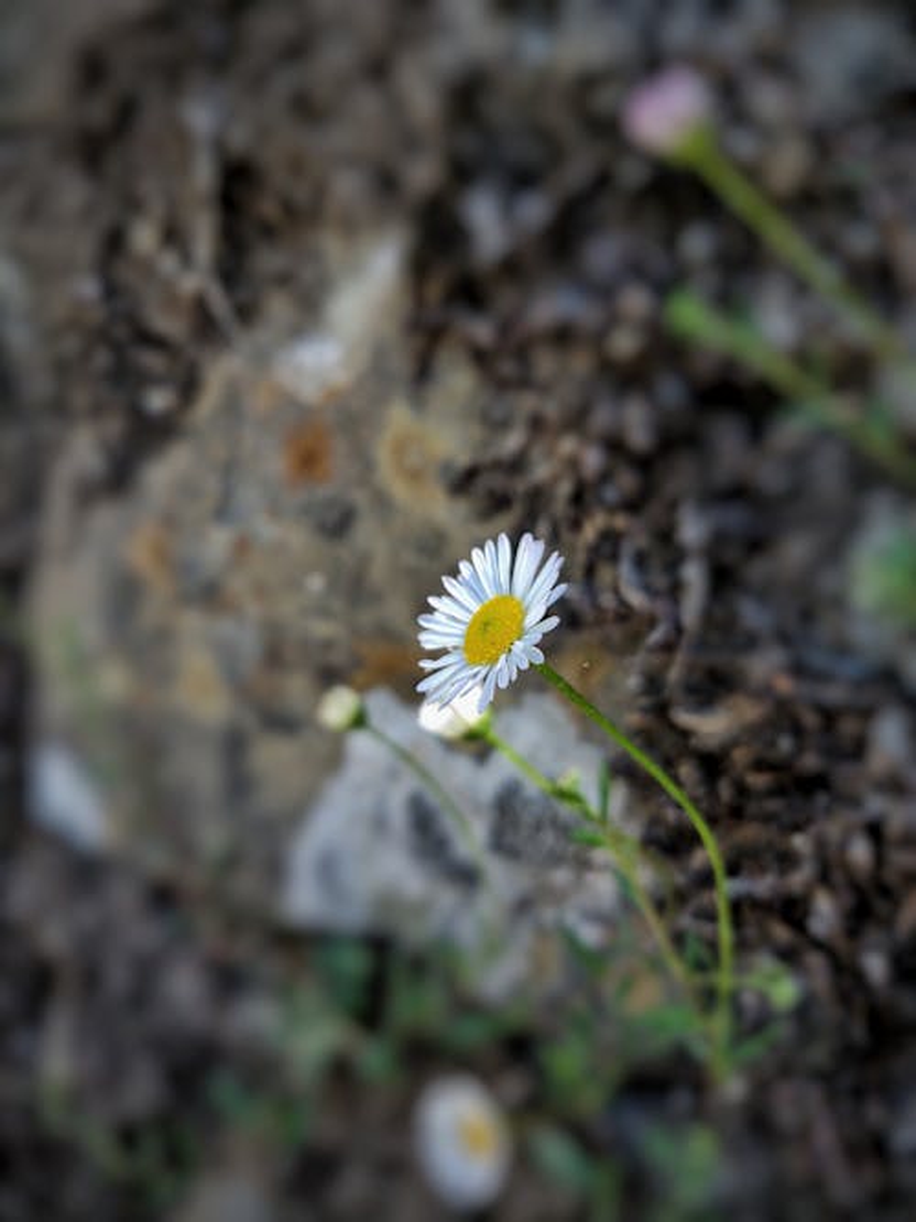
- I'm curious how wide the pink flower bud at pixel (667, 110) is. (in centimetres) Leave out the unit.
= 0.9
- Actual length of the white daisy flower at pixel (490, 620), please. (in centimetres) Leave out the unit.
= 1.8
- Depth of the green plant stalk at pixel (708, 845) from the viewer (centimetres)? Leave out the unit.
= 20.5
